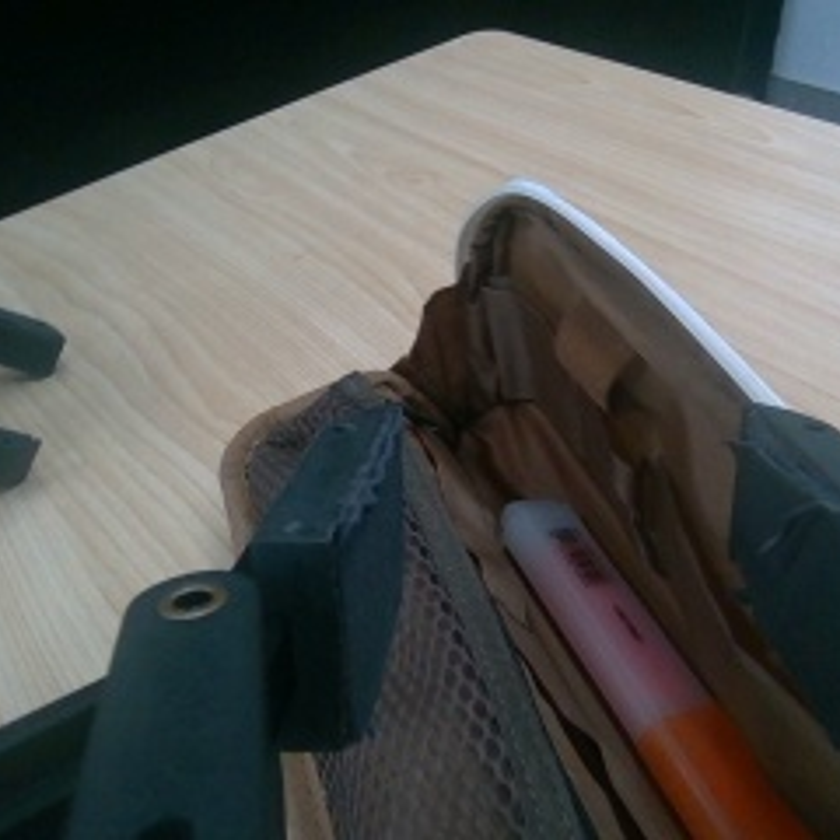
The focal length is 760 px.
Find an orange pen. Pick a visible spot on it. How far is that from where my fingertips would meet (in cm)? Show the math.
Where the fingertips would meet: at (566, 463), depth ≈ 11.2 cm
Orange pen: at (642, 673), depth ≈ 19.3 cm
Forward = object depth − fingertip depth = 19.3 − 11.2 = 8.1 cm
Right of the fingertips ≈ 2.6 cm
Down from the fingertips ≈ 5.8 cm
Distance = √(forward² + right² + down²) = √(8.1² + 2.6² + 5.8²) = 10.3 cm
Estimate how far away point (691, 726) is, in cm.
18.2
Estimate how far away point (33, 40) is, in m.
0.553
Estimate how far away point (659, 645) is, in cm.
19.9
